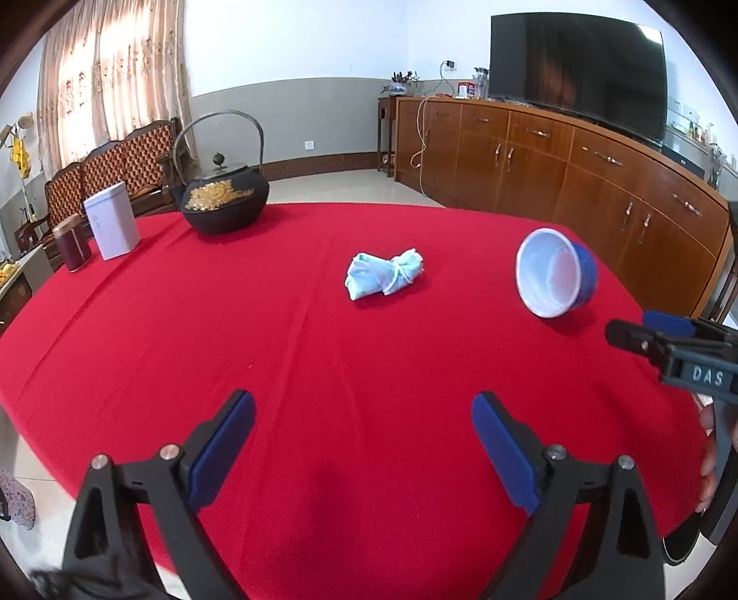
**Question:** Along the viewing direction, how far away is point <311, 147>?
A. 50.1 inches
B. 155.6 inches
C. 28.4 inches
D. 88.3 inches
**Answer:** D

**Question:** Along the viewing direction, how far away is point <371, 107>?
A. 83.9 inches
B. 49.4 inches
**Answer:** A

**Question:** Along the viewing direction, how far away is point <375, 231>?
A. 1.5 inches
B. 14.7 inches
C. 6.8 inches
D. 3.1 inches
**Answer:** B

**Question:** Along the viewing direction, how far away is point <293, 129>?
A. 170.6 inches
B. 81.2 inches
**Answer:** B

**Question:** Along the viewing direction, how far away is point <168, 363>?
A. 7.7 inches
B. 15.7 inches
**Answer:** A

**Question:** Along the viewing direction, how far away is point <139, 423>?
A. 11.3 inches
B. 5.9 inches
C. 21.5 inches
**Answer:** B

